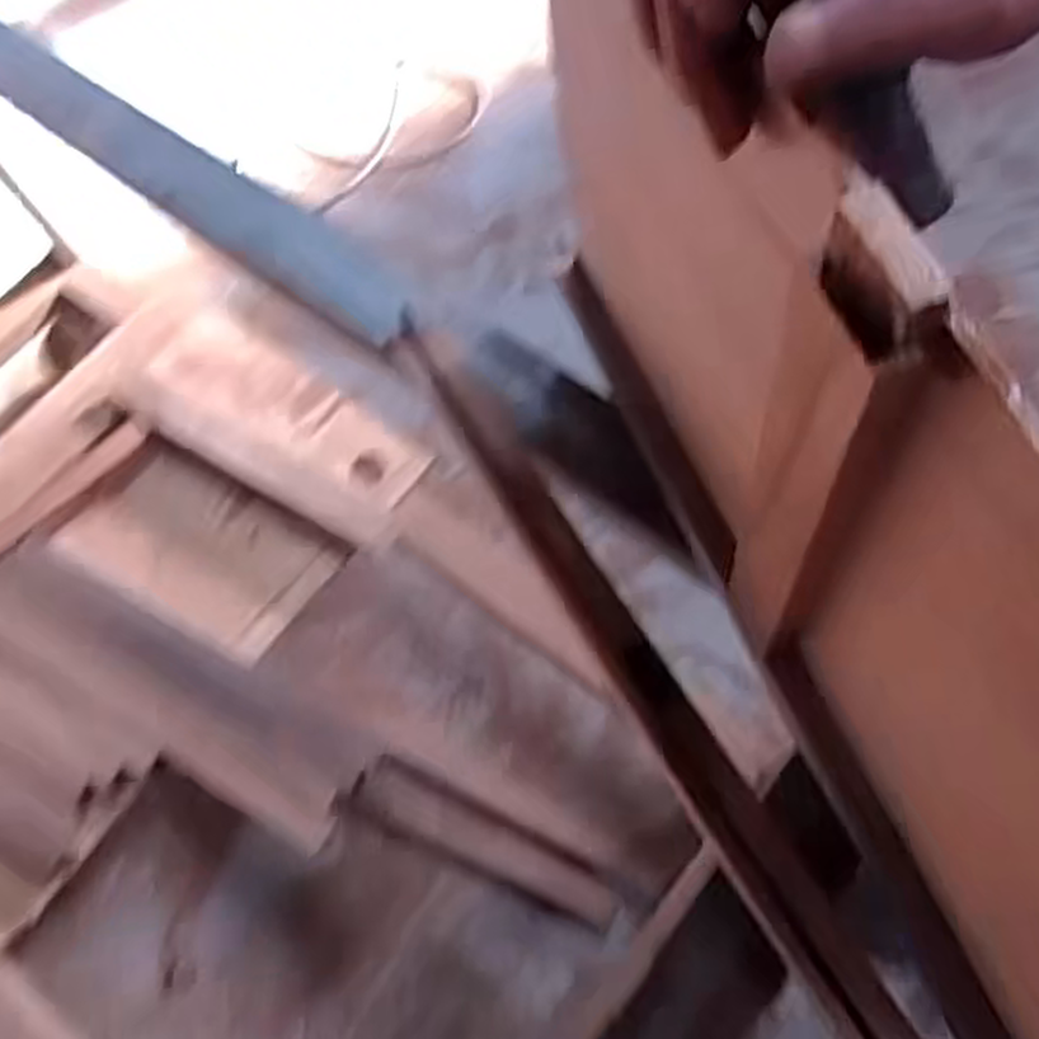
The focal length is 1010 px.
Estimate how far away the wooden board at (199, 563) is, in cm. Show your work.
Endpoints: (95, 491), (303, 608)
Real size ≈ 26.9 cm
Size in the image = sqrt((303 - 95)^2 + (608 - 491)^2) = 239 px
Depth = focal length * real size / size in the image = 1010 * 26.9 / 239 = 113.7 cm
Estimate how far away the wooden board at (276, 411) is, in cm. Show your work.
Endpoints: (137, 367), (396, 535)
Real size ≈ 36.7 cm
Size in the image = sqrt((396 - 137)^2 + (535 - 367)^2) = 309 px
Depth = focal length * real size / size in the image = 1010 * 36.7 / 309 = 120.0 cm
